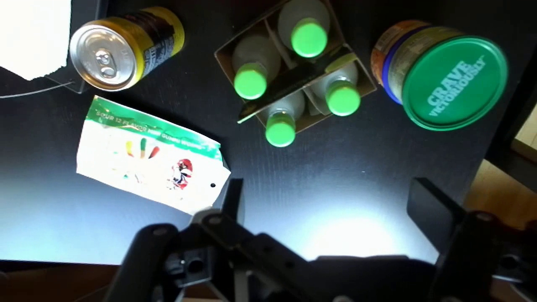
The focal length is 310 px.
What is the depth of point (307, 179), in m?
0.487
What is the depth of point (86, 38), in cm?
25.2
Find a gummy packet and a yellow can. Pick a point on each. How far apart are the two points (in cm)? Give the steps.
Gummy packet: at (147, 154), depth: about 44.9 cm
Yellow can: at (126, 48), depth: about 25.4 cm
Offset across the image: about 10.8 cm
Depth offset = 44.9 - 25.4 = 19.5 cm
Total distance = sqrt(offset across the image^2 + depth offset^2) = sqrt(10.8^2 + 19.5^2) = 22.3 cm
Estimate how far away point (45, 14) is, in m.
0.302
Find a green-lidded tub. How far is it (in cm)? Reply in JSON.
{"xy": [455, 83], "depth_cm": 27.8}
